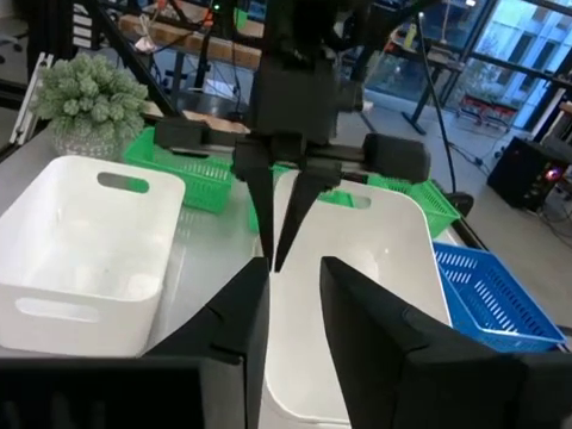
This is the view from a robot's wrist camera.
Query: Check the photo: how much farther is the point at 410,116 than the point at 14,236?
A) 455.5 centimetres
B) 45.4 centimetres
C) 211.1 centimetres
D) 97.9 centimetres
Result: A
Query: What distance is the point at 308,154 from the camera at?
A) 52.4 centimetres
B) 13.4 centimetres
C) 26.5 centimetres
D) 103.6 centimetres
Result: C
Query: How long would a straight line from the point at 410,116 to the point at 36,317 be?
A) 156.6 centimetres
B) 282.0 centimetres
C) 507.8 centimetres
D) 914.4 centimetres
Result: C
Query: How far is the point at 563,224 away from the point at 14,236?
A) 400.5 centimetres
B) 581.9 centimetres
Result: A
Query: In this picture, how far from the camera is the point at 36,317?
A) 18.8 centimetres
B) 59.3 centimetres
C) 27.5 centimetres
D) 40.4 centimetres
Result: C
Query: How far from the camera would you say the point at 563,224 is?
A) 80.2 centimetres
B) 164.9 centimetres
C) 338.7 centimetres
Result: C
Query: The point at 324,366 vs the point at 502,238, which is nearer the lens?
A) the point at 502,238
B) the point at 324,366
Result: B
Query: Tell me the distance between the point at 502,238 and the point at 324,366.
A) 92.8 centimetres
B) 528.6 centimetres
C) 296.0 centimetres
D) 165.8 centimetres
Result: C
